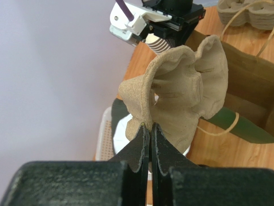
When the pulp cup carrier at x=181, y=90 and the spot at x=91, y=28 are compared by camera distance, the farther is the spot at x=91, y=28.
The scene depth at the spot at x=42, y=40 is 639 millimeters.
From the viewpoint of this photo, the spot at x=112, y=130 is 688 millimeters away.
The actual distance between the spot at x=91, y=28 and the pulp cup carrier at x=181, y=90 is close to 701 millimeters.
Comparing the spot at x=63, y=78 and the spot at x=208, y=134, the more distant object is the spot at x=63, y=78.
By my estimate, the spot at x=146, y=127 is 129 millimeters from the camera.
The straight-line distance between the spot at x=208, y=134 and the spot at x=146, y=127 is 518 millimeters.
